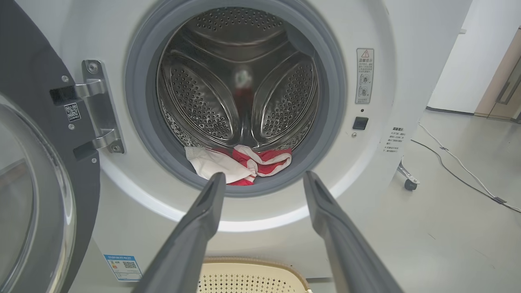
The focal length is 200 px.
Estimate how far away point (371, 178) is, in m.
0.377
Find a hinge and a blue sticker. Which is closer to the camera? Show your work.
Hinge: at (93, 92), depth ≈ 26.2 cm
Blue sticker: at (123, 265), depth ≈ 44.9 cm
Compare the depths: 26.2 < 44.9
Closer: hinge
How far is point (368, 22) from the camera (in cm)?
26.0
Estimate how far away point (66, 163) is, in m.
0.234
